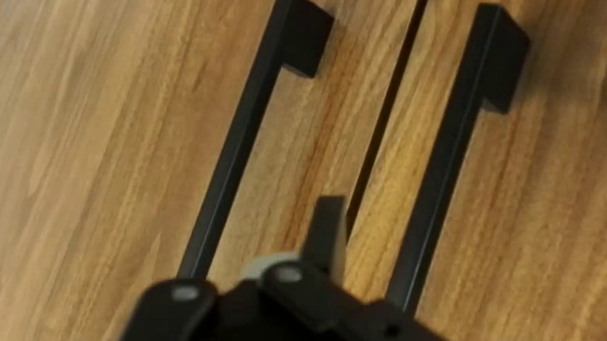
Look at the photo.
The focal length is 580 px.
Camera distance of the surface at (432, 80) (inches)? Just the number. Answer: 9.9
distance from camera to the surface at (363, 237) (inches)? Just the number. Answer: 10.1
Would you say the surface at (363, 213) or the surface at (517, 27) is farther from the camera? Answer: surface at (363, 213)
